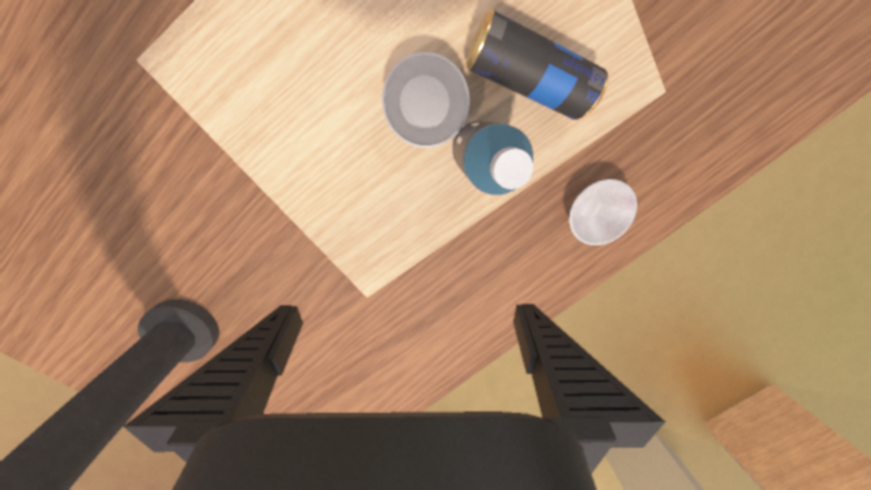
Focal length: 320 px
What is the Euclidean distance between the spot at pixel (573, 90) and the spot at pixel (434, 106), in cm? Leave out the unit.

13.9

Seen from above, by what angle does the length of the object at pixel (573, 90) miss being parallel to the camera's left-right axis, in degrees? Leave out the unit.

22

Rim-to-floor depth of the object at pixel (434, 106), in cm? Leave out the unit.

3.1

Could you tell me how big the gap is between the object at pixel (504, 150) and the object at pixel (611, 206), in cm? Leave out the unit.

9.3

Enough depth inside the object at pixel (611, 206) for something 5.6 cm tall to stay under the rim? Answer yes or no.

no

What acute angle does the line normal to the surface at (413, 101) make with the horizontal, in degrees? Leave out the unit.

90

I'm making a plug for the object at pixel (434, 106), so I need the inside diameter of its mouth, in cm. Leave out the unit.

8.2

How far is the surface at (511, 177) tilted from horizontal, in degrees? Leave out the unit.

0

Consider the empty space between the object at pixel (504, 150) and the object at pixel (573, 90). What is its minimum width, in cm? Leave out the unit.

3.5

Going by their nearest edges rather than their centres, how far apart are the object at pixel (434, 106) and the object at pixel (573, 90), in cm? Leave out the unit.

1.0

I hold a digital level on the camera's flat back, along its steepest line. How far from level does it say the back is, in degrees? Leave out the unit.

23

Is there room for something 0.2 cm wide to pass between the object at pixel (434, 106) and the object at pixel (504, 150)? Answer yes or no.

yes

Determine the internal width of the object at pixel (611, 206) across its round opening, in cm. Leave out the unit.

7.6

